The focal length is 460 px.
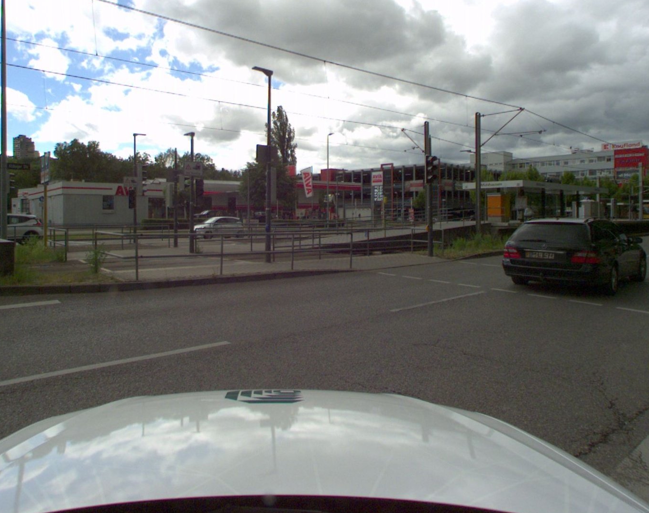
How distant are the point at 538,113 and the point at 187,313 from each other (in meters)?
26.6

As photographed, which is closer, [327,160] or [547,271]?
[547,271]

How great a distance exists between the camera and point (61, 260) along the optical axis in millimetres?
12460

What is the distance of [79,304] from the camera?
7018mm

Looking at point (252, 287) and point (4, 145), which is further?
point (4, 145)

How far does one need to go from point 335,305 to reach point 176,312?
263cm

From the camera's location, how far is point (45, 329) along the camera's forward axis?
5.57 m

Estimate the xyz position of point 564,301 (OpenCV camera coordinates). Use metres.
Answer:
(4.06, 0.72, 8.89)

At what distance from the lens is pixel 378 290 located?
9.27m

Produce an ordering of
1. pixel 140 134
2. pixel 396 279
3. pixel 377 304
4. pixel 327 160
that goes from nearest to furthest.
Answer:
pixel 377 304 → pixel 396 279 → pixel 140 134 → pixel 327 160

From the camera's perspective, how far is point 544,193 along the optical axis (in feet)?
128

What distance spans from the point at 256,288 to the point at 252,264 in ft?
10.2

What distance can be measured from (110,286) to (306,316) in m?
3.86

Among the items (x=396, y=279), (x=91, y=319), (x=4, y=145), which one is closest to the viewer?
(x=91, y=319)

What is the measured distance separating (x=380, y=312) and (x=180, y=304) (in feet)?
10.3

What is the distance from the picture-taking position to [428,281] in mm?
10749

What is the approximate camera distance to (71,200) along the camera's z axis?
41109 millimetres

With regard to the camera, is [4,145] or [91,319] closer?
[91,319]

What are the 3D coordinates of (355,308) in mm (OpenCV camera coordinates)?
(425, 795, 7639)

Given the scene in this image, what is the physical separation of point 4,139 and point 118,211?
33.6 m

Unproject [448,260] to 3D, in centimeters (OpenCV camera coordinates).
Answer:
(372, 5, 1538)

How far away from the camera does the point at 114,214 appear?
4413 cm

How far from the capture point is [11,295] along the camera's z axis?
24.1 feet
